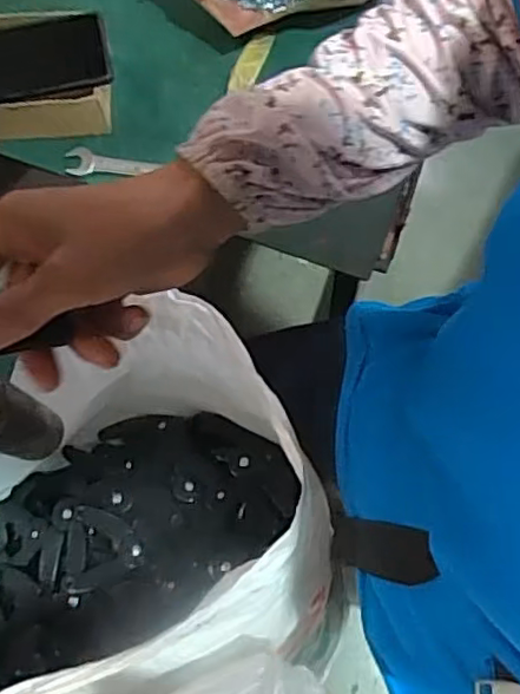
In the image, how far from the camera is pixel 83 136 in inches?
24.24

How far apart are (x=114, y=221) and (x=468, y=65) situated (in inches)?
7.31

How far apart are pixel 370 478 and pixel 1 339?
0.248 m

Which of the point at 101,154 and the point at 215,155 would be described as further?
the point at 101,154

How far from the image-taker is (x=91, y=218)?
0.980 ft

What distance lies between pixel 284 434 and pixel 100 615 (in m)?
0.298

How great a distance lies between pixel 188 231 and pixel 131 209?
29mm

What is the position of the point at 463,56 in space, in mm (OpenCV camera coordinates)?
(98, -140, 323)

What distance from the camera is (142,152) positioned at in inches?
24.84

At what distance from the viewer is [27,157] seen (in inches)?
23.85

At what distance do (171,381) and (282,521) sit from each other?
0.185 m

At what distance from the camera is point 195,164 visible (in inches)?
12.21

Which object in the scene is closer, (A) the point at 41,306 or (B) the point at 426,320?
(A) the point at 41,306

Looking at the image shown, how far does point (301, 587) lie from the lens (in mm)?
618

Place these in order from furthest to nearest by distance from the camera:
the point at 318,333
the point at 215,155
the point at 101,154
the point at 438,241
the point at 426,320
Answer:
the point at 438,241, the point at 318,333, the point at 101,154, the point at 426,320, the point at 215,155

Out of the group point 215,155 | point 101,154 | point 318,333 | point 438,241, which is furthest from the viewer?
point 438,241

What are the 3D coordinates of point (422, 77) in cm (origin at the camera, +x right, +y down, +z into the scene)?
(7.8, -12.9, 32.5)

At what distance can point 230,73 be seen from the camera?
2.137 feet

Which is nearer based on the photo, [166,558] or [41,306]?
[41,306]

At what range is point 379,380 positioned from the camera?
0.458 meters

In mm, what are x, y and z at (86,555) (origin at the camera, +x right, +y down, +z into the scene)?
(-166, 201, 698)

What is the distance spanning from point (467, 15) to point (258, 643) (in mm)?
464

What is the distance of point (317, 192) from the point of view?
33.0 centimetres
